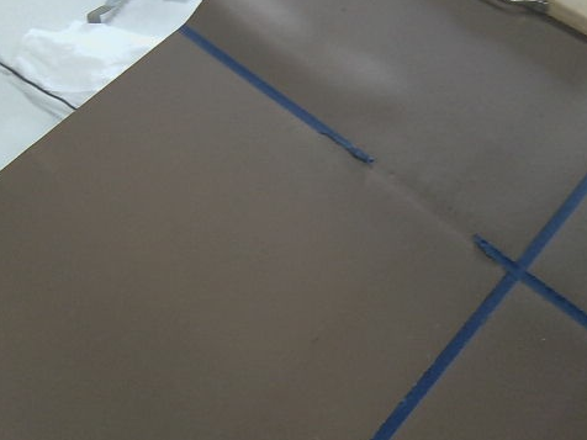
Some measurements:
depth to point x=3, y=40: 73cm
point x=369, y=300 camera depth: 44cm
sensor-to-point x=381, y=431 distance: 40cm
point x=246, y=330 camera depth: 44cm
camera distance point x=117, y=8 minus point x=269, y=279: 28cm
depth reading for point x=294, y=180: 49cm
